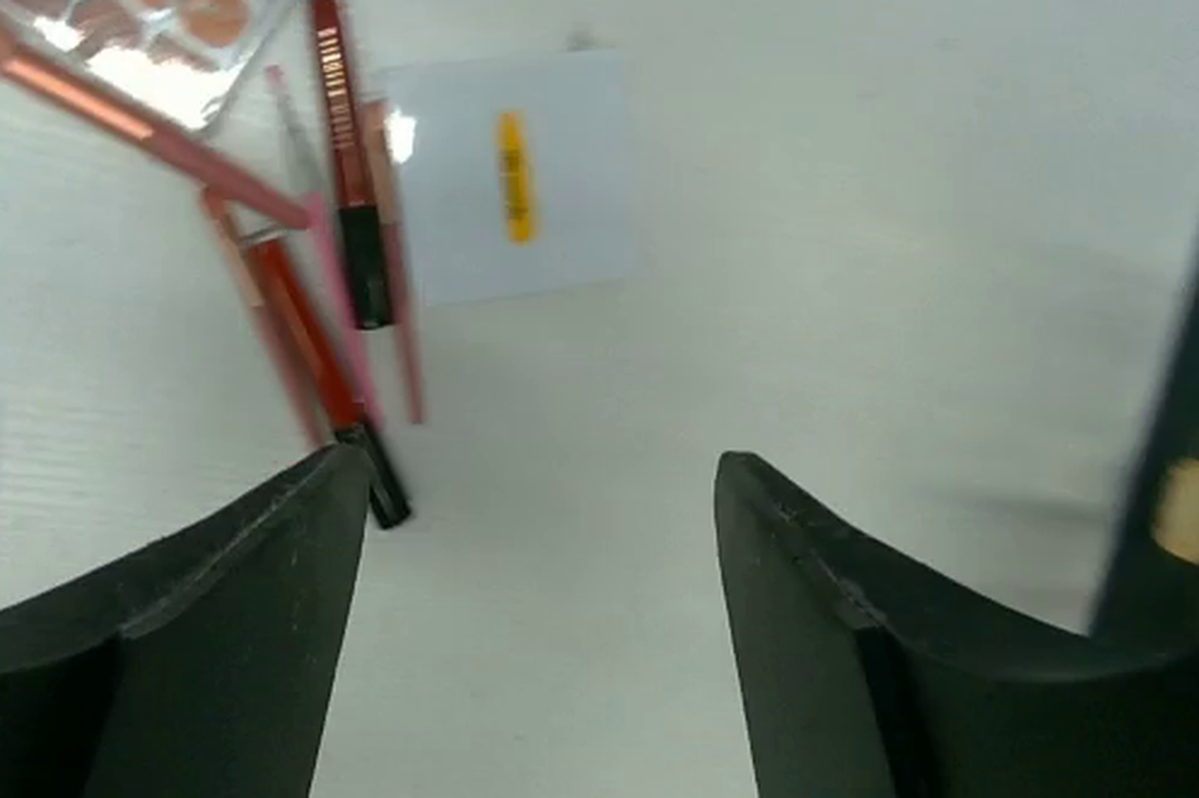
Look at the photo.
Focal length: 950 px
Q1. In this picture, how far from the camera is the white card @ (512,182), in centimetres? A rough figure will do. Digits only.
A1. 30

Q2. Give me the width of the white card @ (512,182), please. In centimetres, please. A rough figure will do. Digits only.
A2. 7

